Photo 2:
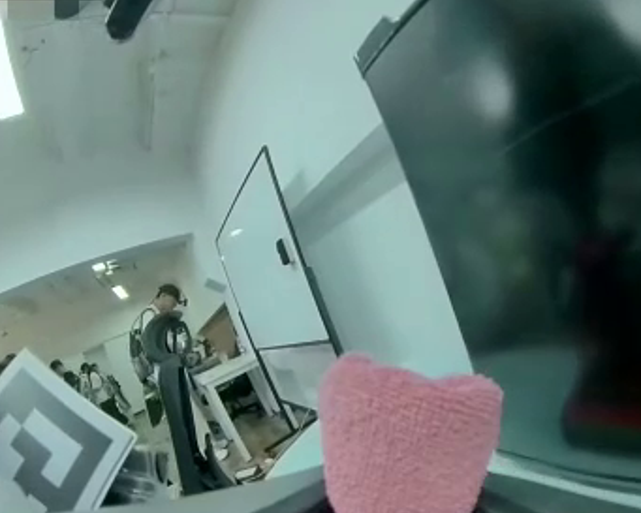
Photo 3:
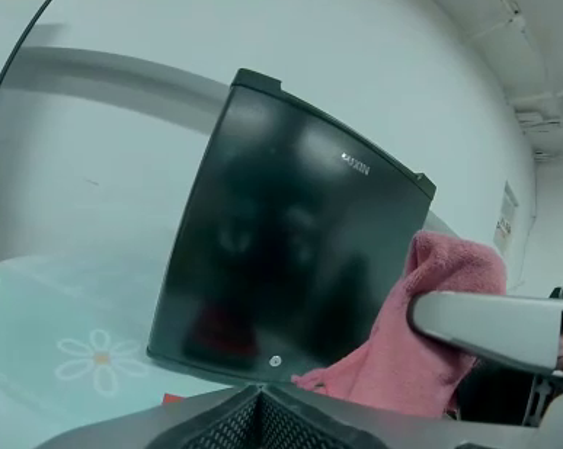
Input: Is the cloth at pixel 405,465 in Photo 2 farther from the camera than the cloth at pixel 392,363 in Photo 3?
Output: No.
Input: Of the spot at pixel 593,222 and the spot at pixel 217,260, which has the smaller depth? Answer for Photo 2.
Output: spot at pixel 593,222
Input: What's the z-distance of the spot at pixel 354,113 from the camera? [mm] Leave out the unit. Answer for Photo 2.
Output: 968
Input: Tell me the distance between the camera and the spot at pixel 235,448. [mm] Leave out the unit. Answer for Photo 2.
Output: 2168
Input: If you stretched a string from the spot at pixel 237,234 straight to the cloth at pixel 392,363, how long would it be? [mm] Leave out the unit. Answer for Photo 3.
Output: 239
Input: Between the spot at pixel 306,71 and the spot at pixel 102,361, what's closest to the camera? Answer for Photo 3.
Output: spot at pixel 102,361
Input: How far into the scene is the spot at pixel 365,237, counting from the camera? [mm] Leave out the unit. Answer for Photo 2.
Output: 1252
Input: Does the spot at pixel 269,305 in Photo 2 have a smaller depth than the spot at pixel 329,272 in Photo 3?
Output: No.
